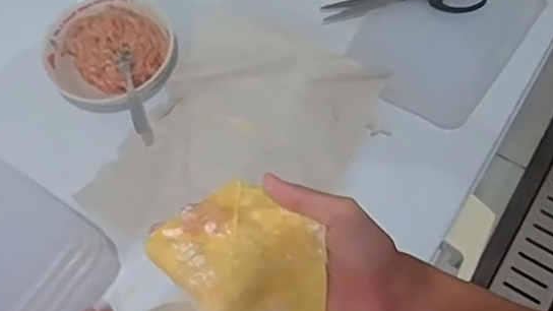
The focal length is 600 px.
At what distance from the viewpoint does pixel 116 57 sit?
2.301 feet

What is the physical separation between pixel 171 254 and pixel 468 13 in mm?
486

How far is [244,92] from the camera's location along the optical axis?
2.280 feet

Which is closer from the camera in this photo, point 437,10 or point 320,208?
point 320,208

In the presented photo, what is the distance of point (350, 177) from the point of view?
0.675 meters

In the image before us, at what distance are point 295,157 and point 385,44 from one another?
0.166 meters

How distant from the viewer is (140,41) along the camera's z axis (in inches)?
27.90

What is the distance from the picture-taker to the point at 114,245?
2.144 ft

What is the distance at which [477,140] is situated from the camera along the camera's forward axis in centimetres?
65.9

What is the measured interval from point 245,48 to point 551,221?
1062mm

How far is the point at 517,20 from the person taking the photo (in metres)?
0.700

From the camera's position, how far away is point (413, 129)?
663 millimetres

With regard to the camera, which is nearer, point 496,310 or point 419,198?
point 496,310

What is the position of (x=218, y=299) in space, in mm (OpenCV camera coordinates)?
(-38, 94, 399)

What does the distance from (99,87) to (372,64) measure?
0.317m

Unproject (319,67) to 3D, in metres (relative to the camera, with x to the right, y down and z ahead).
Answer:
(0.050, -0.102, 0.688)

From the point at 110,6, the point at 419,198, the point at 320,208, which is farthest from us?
the point at 110,6

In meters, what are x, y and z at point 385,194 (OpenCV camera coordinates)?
(0.123, 0.044, 0.666)

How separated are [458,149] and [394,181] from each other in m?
0.079

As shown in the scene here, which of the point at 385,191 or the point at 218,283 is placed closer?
the point at 218,283

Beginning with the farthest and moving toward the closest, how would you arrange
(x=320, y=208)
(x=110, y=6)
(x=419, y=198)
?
(x=110, y=6)
(x=419, y=198)
(x=320, y=208)

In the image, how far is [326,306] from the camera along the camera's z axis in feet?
1.315

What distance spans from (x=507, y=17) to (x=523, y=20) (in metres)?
0.019
